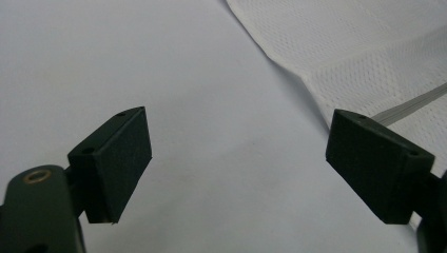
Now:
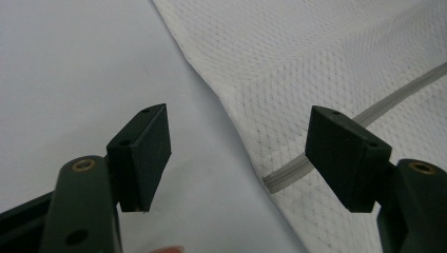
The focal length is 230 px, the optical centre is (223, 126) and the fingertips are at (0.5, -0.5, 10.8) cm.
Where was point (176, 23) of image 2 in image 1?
[257, 33]
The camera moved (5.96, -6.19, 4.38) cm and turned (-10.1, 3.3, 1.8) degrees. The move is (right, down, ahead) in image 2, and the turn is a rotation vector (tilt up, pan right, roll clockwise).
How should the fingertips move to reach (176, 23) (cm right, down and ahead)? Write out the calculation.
Match in image 1: (257, 33)
Lens distortion: small
With the camera's turn undone = (257, 33) rotated by (10.1, -3.3, -1.8) degrees = (242, -18)
Shift in x = 242 − 176 = 66 px
Pixels from centre = 242 − 223 = 19 px
Depth = (focal length × move right − pixels from centre × move ahead) / shift = (230 × 5.96 − 19 × 4.38) / 66 = (1370.8 − 83.22) / 66 = 1287.58 / 66 = 19.5 cm
Right of the camera = (x − centre x) × depth / focal length = (176 − 223) × 19.5 / 230 = -4.0 cm
Down from the camera = (y − centre y) × depth / focal length = (23 − 126) × 19.5 / 230 = -8.7 cm
Offset = (right, down, depth) − fingertips = (-4.0, -8.7, 19.5) − (0.5, -0.5, 10.8) = (-4.5, -8.2, 8.7) cm
Would the fingertips close on that exact spot? no
